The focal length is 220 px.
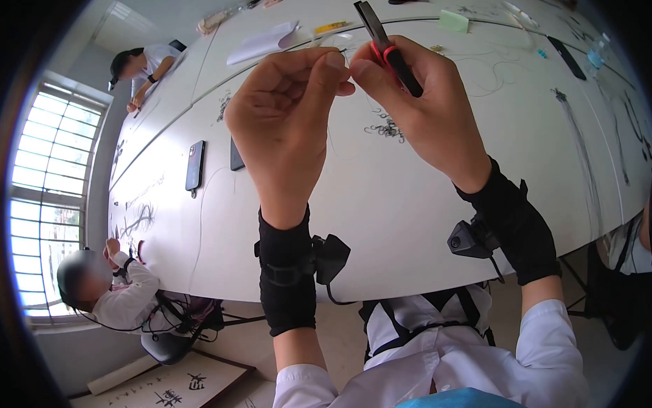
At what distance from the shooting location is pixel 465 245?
0.177m

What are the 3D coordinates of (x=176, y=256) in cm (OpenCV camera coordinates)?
(-43.9, 14.3, 50.3)

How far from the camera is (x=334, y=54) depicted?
119 mm

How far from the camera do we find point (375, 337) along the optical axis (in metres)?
0.451

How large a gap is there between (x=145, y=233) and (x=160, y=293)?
0.861 feet

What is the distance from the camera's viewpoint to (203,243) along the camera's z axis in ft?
1.517

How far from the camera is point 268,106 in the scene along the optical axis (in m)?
0.129

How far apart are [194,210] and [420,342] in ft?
1.984

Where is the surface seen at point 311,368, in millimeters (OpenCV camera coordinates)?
(-22, 201, 208)

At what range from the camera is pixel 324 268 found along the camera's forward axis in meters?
0.237

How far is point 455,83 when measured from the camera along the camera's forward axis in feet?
0.371

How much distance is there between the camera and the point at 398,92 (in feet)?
0.404

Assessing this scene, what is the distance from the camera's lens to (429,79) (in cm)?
11.6

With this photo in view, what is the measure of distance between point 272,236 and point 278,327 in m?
0.170

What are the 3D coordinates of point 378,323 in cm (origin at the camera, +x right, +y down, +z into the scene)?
(12.6, 29.0, 45.5)
